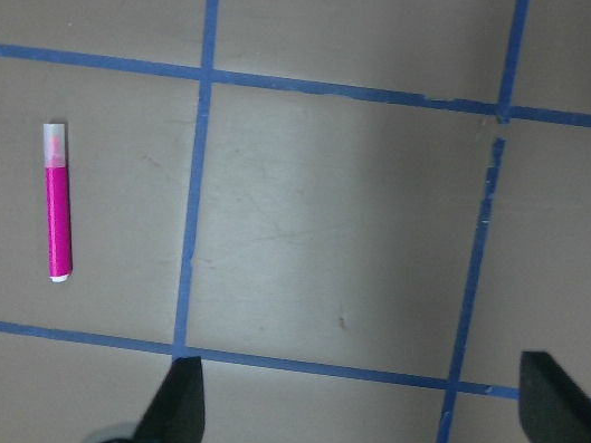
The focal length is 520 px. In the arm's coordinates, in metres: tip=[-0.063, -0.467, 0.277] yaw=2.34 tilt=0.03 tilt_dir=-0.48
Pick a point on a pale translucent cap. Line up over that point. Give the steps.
Pale translucent cap: pixel (53, 132)
Spot straight below the gripper: (342, 209)
Gap right in the picture ≈ -0.241 m
Gap up in the picture ≈ 0.068 m
Picture right, in the arm's axes = (cos(yaw), sin(yaw)) = (cos(2.34), sin(2.34)) = (-0.696, 0.718)
Picture up, in the arm's axes = (-sin(yaw), cos(yaw)) = (-0.718, -0.696)
Move = gap right × picture right + gap up × picture up = -0.241 × (-0.696, 0.718) + 0.068 × (-0.718, -0.696) = (0.119, -0.220) m
Target = tip + move = (-0.063, -0.467) + (0.119, -0.220) = (0.056, -0.687) m
Length of the move = √(0.119² + (-0.220)²) = 0.250 m
Lined up before the move (within 0.02 m)? 0.250 ≥ 0.02, so no
